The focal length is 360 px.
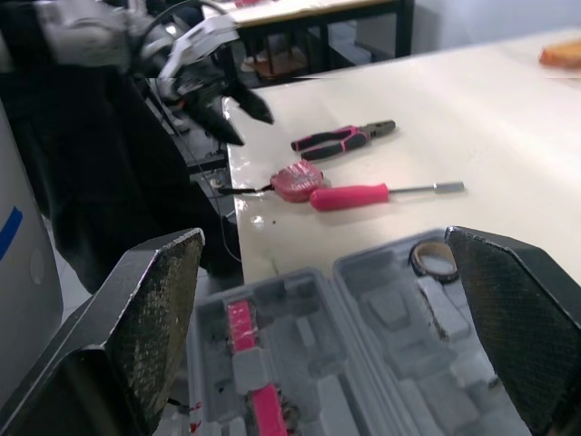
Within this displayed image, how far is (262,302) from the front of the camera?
297mm

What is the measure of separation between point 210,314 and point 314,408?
109mm

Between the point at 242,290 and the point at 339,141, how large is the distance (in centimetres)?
28.9

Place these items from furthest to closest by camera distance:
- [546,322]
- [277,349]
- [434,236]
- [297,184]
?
[297,184] > [434,236] > [277,349] > [546,322]

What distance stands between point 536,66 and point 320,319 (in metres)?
0.706

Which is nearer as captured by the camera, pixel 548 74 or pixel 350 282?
pixel 350 282

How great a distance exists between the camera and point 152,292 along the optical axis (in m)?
0.068

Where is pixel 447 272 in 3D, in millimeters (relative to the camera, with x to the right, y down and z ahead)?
(132, 45, 300)

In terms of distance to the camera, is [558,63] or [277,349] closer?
[277,349]

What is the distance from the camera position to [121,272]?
68mm

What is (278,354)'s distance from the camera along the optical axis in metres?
0.255

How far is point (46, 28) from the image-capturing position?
1.082 feet

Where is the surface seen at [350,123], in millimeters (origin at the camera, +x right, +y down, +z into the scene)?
(92, -148, 553)

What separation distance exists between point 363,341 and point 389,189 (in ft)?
0.659

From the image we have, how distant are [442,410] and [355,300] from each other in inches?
3.82

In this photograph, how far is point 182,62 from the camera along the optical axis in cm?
35.7

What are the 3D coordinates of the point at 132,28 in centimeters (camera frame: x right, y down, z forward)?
(-16.8, -20.0, 37.0)

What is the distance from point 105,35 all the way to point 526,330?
16.75 inches

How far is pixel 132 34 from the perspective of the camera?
370mm

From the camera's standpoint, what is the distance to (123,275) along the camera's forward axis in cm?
6.6

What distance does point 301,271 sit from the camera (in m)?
0.306

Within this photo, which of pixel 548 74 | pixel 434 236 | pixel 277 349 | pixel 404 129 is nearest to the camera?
pixel 277 349

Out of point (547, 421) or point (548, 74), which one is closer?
point (547, 421)
